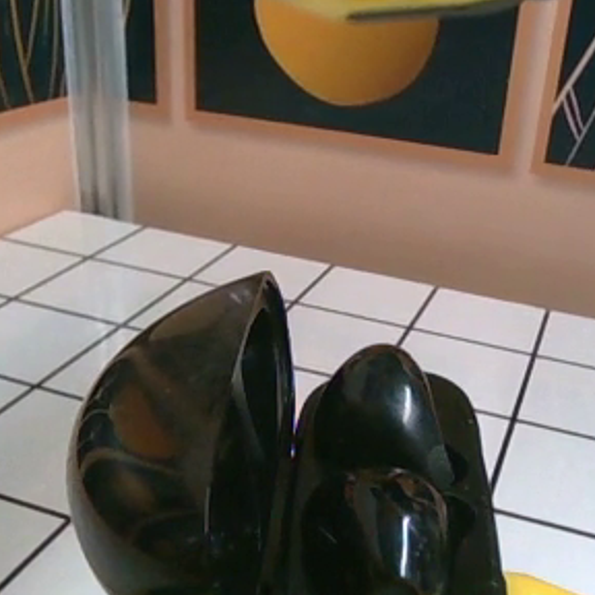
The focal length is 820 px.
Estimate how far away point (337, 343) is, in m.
0.62
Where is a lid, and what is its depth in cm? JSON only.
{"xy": [178, 455], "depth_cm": 6.4}
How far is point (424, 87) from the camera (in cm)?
74.2
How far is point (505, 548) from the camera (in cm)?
43.2
